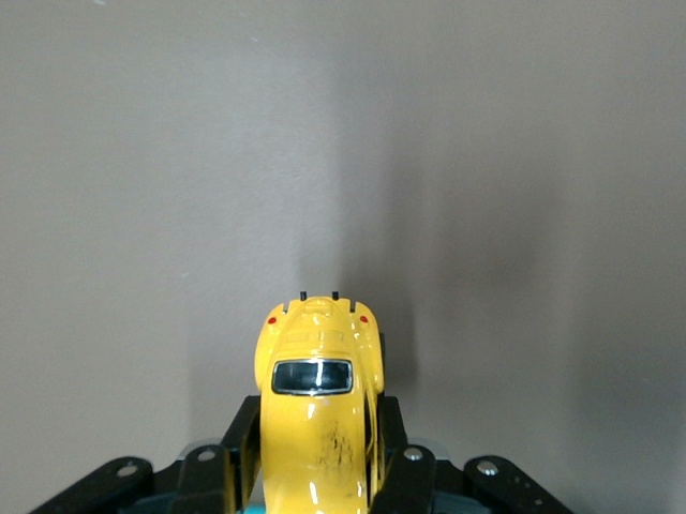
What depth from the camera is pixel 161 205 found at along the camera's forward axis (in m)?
0.260

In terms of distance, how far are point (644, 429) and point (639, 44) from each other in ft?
0.808

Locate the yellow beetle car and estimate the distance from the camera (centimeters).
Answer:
[318,397], 13.3 centimeters

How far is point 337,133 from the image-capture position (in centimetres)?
25.3

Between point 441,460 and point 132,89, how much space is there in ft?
0.858

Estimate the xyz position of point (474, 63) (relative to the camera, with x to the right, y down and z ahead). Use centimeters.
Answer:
(7.7, -11.8, 24.7)

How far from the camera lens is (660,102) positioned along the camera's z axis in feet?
0.816

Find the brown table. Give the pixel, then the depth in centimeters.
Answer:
[343,140], 25.4 centimeters

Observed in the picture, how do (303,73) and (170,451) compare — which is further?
(170,451)

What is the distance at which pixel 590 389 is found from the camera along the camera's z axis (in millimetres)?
274

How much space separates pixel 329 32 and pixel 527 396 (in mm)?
263

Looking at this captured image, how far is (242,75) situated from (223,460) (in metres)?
0.217

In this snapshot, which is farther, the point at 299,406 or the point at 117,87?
the point at 117,87

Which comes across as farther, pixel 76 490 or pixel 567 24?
pixel 567 24

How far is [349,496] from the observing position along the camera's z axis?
13.3 cm

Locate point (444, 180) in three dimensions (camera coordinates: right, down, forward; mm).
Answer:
(60, -50, 256)

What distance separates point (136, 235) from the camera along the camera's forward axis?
263 mm

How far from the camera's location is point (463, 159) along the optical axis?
0.835 ft

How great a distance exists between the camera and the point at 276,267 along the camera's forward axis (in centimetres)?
26.5
